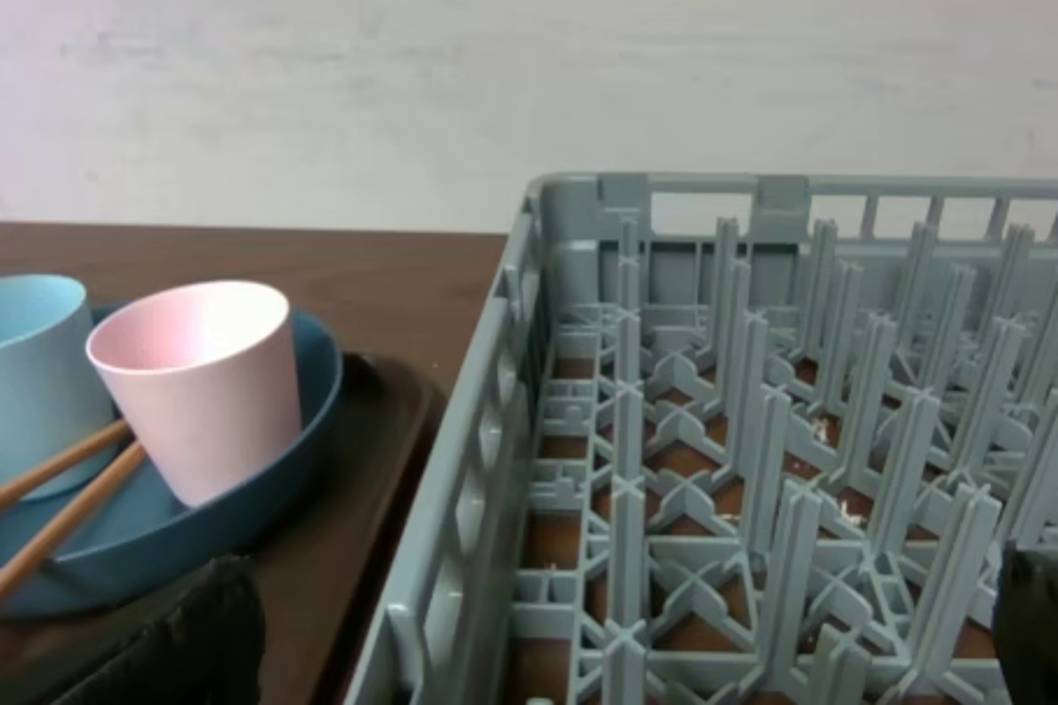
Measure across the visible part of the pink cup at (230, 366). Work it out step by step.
Physical size ≈ 6.9 cm
Opposite edges: (132, 425), (290, 331)
Size in the image = √((290 − 132)² + (425 − 331)²) = 184 px
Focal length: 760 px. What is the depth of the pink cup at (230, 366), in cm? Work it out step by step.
Distance from the camera = focal length × physical size / size in the image = 760 × 6.9 / 184 = 28.5 cm
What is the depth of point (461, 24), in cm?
53.5
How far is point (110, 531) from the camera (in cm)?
32.4
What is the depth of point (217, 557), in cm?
29.0
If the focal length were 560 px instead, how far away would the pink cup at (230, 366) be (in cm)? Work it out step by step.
Distance from the camera = focal length × physical size / size in the image = 560 × 6.9 / 184 = 21.0 cm
